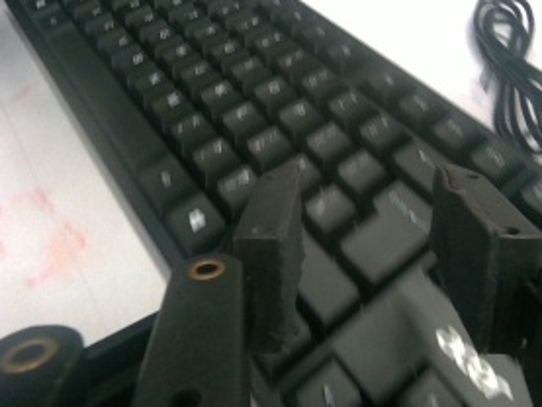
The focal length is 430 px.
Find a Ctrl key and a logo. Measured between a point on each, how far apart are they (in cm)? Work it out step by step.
Ctrl key: pixel (329, 392), depth: about 11.5 cm
Logo: pixel (494, 386), depth: about 11.6 cm
Offset across the image: about 4.5 cm
Depth offset = 11.6 - 11.5 = 0.1 cm
Straight-line distance = sqrt(offset across the image^2 + depth offset^2) = sqrt(4.5^2 + 0.1^2) = 4.5 cm
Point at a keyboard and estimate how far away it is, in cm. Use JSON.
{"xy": [220, 87], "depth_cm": 18.7}
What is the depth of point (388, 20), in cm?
25.3
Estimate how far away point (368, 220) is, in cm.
14.5
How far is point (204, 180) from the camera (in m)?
0.160
